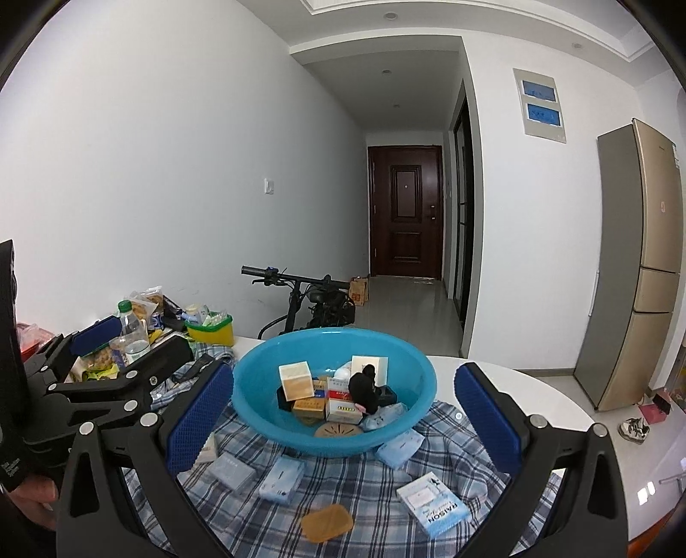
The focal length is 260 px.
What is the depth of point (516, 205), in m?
1.291
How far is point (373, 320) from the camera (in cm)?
272.0
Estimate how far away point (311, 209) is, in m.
2.119
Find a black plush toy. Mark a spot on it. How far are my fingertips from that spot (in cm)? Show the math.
Where the fingertips would meet: at (344, 359), depth ≈ 12.9 cm
Black plush toy: at (360, 384), depth ≈ 39.8 cm
Ahead = object depth - fingertip depth = 39.8 - 12.9 = 26.9 cm
Right of the fingertips ≈ 2.9 cm
Down from the fingertips ≈ 11.9 cm
Distance = √(ahead² + right² + down²) = √(26.9² + 2.9² + 11.9²) = 29.6 cm
